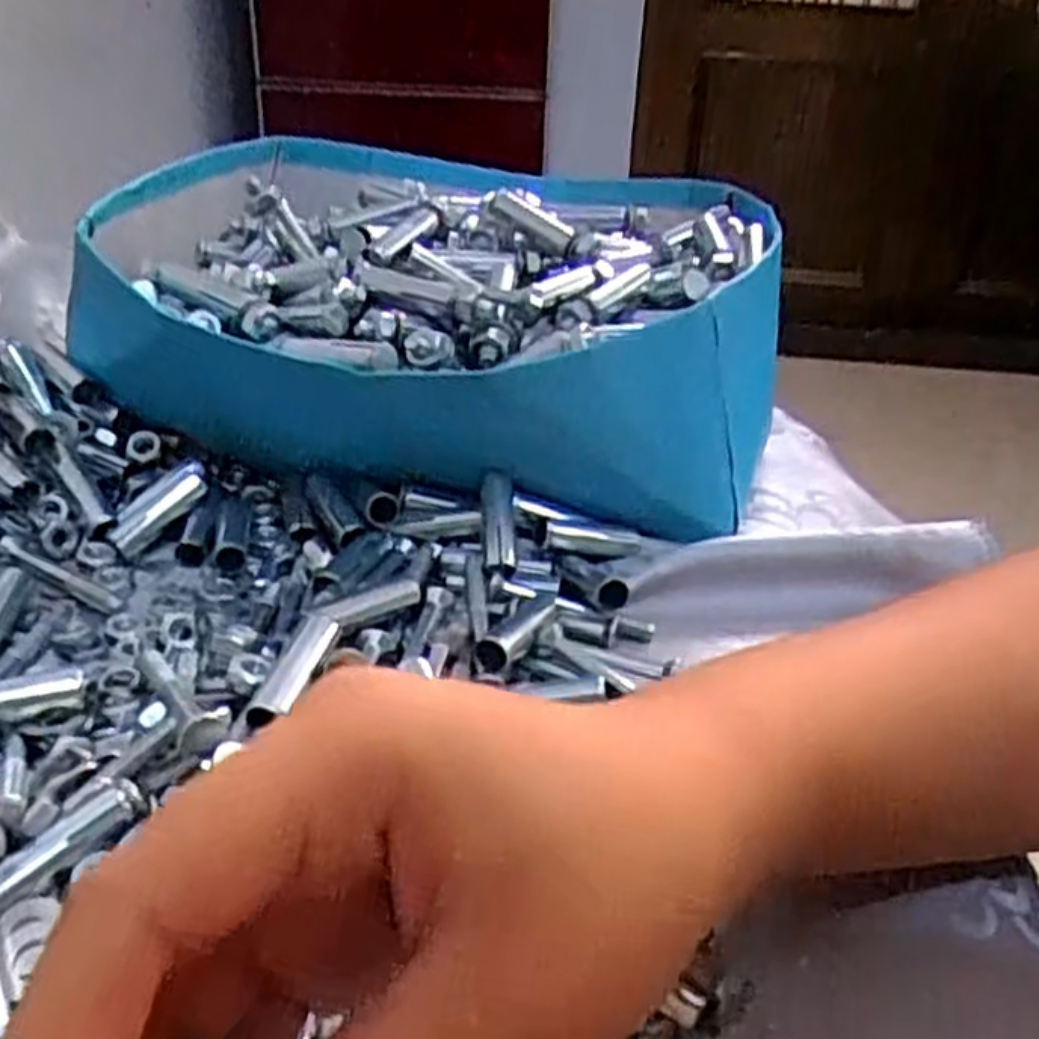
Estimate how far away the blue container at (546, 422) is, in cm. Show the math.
Endpoints: (68, 295), (776, 368)
Actual size: about 31.6 cm
Size in the image = sqrt((776 - 68)^2 + (368 - 295)^2) = 712 px
Focal length: about 1040 px
Depth = focal length * actual size / size in the image = 1040 * 31.6 / 712 = 46.2 cm
